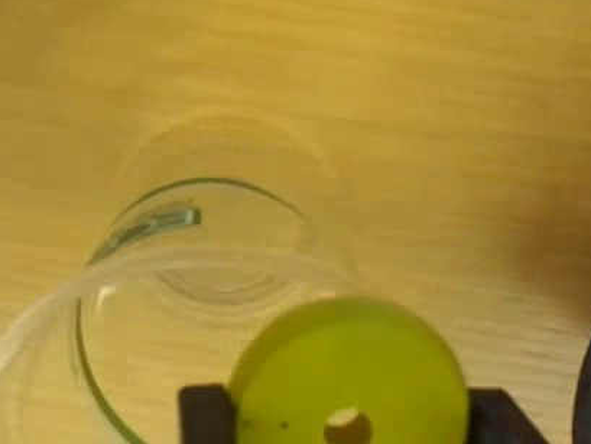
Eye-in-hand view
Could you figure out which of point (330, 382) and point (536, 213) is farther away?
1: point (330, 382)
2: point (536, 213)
2
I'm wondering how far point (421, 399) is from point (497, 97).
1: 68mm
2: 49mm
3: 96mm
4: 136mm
4
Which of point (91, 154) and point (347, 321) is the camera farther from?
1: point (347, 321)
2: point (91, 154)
2
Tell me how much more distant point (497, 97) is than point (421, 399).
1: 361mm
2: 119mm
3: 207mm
2
